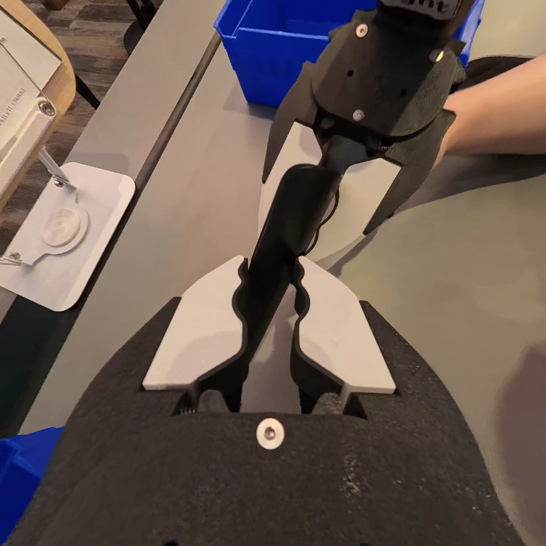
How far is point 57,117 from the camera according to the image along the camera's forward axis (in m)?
0.24

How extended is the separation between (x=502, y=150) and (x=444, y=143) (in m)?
0.12

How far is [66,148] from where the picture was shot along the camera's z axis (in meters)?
1.46

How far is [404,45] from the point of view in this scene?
118mm

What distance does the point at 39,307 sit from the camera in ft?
1.10

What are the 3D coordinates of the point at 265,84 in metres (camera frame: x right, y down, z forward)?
(-0.010, -0.270, 0.329)

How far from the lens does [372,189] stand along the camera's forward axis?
0.13 meters

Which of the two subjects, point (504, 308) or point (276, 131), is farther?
point (504, 308)

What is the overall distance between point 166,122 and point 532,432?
61.4 cm

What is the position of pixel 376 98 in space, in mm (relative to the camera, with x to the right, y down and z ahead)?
(56, -94, 124)

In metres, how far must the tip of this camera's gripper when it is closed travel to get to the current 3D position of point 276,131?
0.08

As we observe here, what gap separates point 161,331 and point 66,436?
0.03 meters

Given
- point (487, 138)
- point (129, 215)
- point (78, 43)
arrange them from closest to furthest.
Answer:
1. point (487, 138)
2. point (129, 215)
3. point (78, 43)

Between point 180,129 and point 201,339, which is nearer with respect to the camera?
point 201,339

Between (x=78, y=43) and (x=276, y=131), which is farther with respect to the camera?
(x=78, y=43)

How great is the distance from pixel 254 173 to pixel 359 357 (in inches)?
12.64

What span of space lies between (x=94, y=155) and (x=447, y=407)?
0.54 metres

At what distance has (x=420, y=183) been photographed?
126 millimetres

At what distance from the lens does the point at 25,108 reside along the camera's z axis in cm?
22.2

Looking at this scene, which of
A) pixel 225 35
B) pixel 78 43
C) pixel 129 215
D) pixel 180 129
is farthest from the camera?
pixel 78 43

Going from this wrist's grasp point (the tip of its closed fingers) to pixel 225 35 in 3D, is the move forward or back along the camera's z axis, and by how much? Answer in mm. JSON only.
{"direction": "forward", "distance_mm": 138}

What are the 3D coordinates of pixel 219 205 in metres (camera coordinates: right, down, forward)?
(-0.078, -0.098, 0.332)

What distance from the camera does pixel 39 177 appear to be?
1.43 metres

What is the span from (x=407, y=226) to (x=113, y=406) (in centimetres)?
31.9

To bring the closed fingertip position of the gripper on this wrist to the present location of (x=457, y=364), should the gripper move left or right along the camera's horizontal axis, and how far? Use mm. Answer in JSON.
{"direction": "right", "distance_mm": 193}

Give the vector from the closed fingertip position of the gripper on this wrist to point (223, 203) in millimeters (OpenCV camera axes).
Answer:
(-71, -93, 188)

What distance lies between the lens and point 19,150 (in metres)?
0.21
